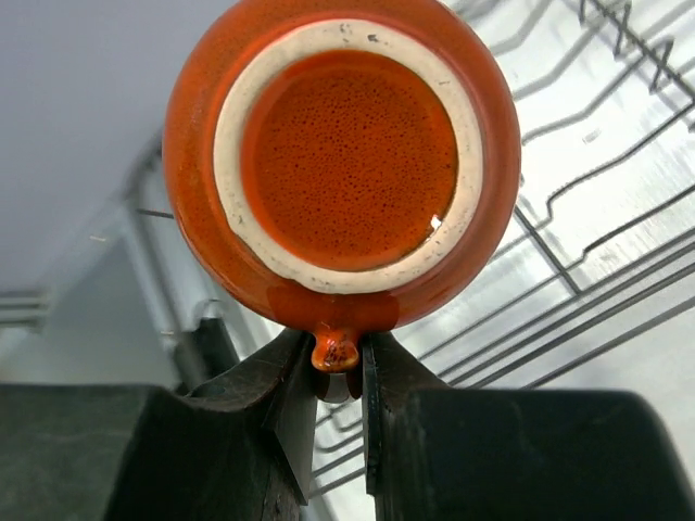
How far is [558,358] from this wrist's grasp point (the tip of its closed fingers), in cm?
18.7

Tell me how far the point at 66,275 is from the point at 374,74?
58.4 cm

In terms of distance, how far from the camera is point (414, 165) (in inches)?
3.39

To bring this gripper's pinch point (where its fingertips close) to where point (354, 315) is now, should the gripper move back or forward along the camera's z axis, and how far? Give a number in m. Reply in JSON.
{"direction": "back", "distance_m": 0.053}

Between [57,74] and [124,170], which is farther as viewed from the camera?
[124,170]

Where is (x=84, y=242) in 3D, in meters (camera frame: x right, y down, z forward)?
(-0.331, -0.019, 0.516)

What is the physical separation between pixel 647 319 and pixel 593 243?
54 mm

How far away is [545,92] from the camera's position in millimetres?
286

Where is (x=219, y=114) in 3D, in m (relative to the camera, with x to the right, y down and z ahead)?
(-0.025, -0.027, 0.079)

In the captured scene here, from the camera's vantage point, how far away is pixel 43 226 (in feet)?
1.55

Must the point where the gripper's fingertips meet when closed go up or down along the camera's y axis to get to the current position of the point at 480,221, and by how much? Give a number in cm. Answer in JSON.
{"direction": "up", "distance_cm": 2.6}

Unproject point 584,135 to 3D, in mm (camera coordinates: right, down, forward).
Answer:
(147, -79, 273)

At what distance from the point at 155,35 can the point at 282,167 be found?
0.35 metres

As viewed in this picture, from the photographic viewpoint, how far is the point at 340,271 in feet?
0.28

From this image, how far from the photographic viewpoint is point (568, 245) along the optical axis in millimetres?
272

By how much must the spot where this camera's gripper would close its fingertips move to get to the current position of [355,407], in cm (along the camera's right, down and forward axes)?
(0.5, 9.8, 18.5)

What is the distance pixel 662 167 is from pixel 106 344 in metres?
0.55

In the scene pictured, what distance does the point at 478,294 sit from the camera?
0.30 meters

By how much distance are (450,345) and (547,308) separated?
0.230 ft

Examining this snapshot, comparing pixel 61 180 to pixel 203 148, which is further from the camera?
pixel 61 180

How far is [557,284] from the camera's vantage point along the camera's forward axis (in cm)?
27.4

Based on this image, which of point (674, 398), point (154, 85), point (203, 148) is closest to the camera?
point (203, 148)

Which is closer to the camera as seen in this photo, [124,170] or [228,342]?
[228,342]

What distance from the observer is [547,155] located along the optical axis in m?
0.28

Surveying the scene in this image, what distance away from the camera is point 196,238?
0.294ft

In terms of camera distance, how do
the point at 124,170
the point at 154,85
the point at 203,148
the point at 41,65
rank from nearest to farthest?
the point at 203,148 < the point at 41,65 < the point at 154,85 < the point at 124,170

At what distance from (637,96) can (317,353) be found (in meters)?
0.28
